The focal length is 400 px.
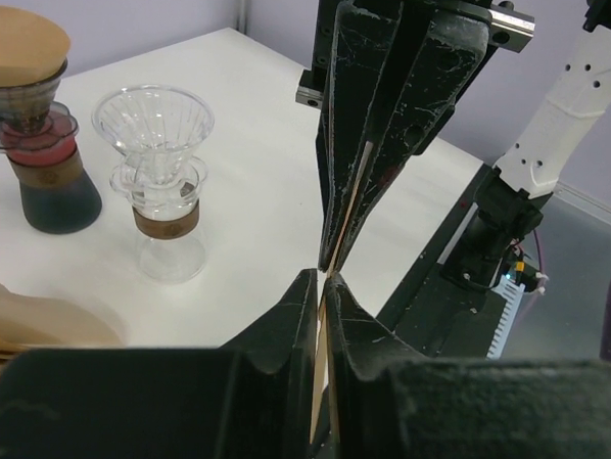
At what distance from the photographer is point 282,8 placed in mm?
959

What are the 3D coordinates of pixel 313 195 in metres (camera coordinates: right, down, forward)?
(0.013, -0.055, 0.650)

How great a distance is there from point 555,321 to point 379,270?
26.3 cm

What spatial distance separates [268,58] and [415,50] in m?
0.87

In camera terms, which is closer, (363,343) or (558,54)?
(363,343)

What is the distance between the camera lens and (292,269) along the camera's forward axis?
0.55m

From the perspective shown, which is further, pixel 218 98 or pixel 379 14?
pixel 218 98

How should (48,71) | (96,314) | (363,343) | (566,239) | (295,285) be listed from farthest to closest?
(566,239) → (96,314) → (48,71) → (295,285) → (363,343)

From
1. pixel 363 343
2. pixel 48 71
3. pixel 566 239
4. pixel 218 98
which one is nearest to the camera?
pixel 363 343

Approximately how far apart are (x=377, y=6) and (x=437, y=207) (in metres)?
0.59

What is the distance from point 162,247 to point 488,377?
468 mm

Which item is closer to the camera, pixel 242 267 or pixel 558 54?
pixel 242 267

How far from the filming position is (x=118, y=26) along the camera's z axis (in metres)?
0.78

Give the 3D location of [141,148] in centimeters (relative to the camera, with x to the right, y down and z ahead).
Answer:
(-14.5, -7.2, 35.7)

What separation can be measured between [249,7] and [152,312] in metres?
0.85

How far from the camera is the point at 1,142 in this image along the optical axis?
41.8 centimetres

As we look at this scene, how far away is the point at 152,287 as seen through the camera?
49.1 centimetres

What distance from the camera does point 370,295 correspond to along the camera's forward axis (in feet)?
1.77

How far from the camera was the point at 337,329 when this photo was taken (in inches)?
3.59

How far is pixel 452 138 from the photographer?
0.89 meters

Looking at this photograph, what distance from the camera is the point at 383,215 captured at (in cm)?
65.0

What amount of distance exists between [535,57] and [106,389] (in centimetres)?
87.2

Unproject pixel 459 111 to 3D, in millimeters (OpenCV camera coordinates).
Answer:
(330, -252, 845)
